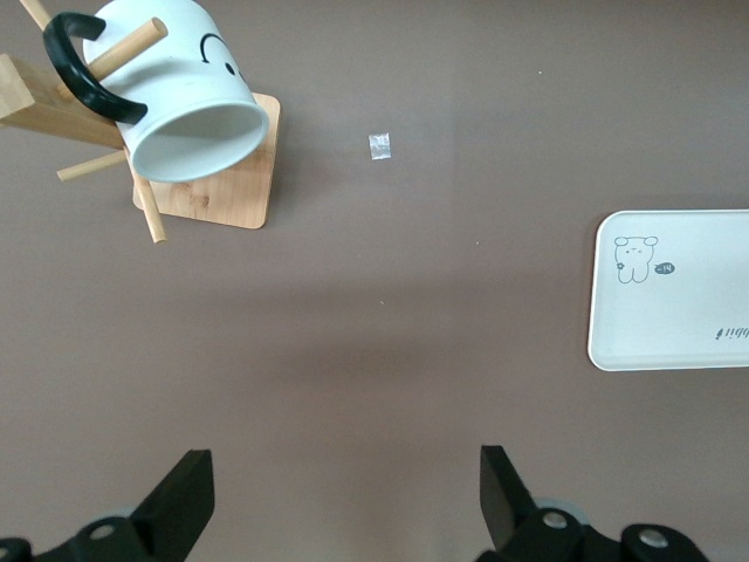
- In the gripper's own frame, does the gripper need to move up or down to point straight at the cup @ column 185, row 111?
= up
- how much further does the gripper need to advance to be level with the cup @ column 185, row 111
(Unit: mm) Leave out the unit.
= 113
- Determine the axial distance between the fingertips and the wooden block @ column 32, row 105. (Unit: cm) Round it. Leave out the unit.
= 8
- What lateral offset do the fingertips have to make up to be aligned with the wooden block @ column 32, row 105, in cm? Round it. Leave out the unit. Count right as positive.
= -17
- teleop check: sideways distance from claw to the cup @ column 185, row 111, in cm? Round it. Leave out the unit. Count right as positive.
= -10
